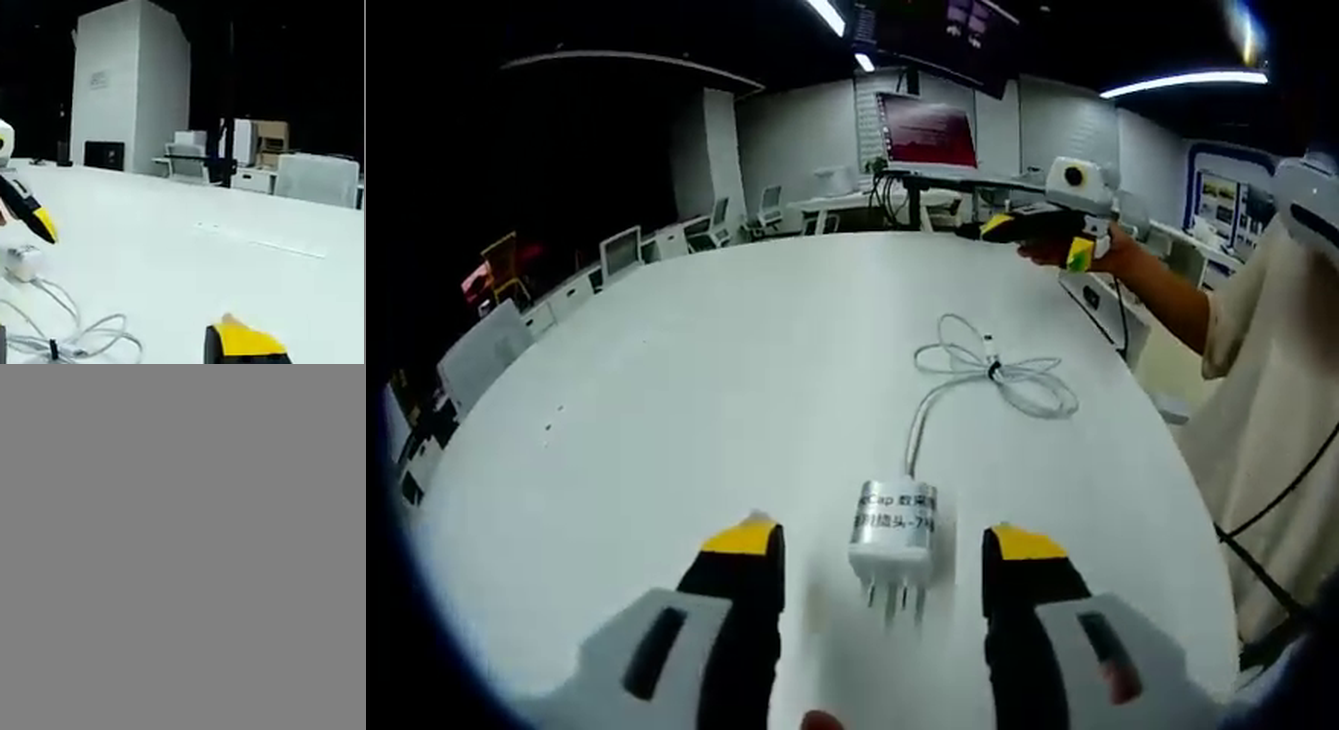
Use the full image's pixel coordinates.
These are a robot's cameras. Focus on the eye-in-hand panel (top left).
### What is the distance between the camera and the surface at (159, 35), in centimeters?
322.0 cm.

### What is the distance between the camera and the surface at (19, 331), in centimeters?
21.3 cm.

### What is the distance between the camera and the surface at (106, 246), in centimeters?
45.7 cm.

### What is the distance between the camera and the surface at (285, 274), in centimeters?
41.1 cm.

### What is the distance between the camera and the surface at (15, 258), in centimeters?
30.0 cm.

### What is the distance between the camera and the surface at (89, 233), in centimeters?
51.4 cm.

